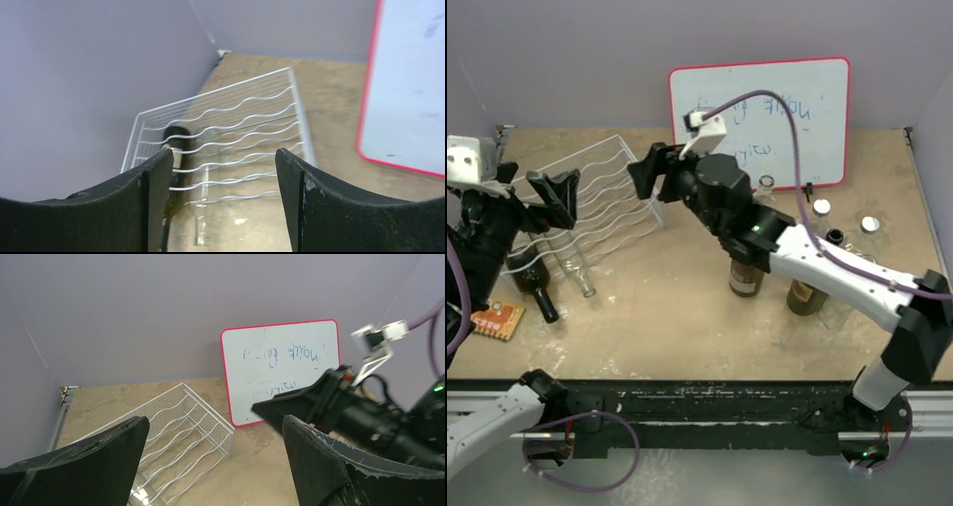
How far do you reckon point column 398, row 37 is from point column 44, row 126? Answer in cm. 66.4
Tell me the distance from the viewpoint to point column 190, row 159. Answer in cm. 57.1
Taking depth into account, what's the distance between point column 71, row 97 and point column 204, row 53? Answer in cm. 42.9
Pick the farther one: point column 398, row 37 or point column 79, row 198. point column 398, row 37
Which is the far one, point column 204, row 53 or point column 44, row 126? point column 204, row 53
